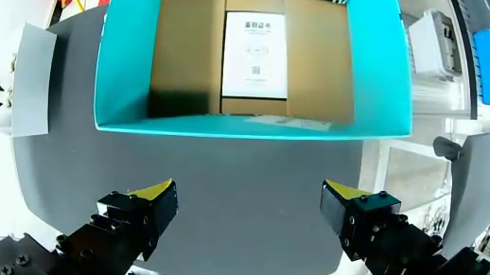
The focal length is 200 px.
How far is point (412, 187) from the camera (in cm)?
48.7
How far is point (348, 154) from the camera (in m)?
0.351
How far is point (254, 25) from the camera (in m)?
0.344
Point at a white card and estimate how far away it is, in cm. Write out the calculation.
Pixel: (254, 69)
Edges: (224, 54), (286, 56)
Size in pixels = sqrt((286 - 224)**2 + (56 - 54)**2) = 62 px
Real size ~ 11.1 cm
Depth = focal length * real size / size in pixels = 200 * 11.1 / 62 = 35.8 cm
